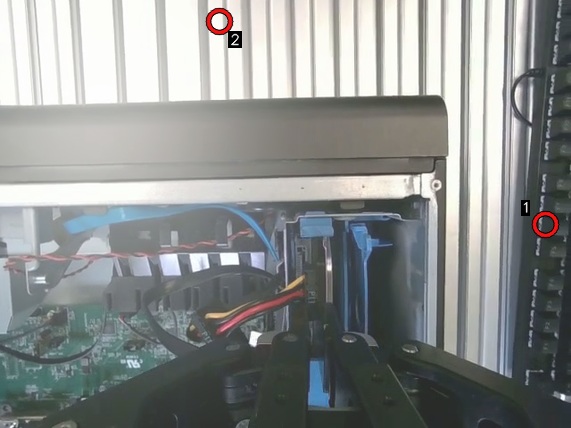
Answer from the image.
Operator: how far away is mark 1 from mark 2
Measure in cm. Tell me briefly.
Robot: Around 34.8 centimetres.
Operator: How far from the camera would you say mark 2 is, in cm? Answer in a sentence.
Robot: It's roughly 32.8 centimetres from the lens.
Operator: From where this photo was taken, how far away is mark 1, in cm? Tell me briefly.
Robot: 30.5 centimetres or so.
